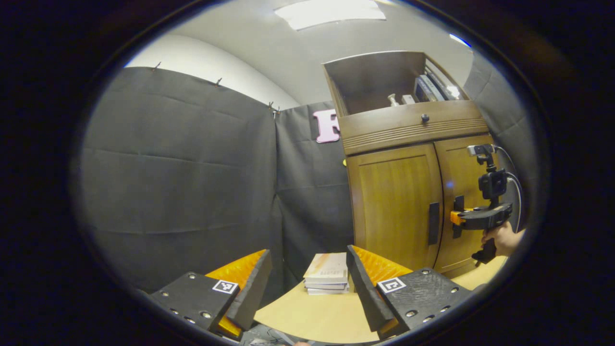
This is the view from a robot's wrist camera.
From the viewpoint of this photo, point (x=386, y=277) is 7 cm away.
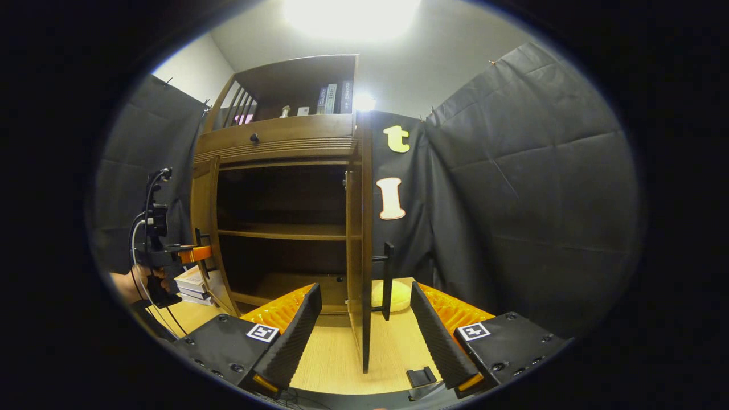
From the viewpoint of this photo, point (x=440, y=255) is 91 cm away.
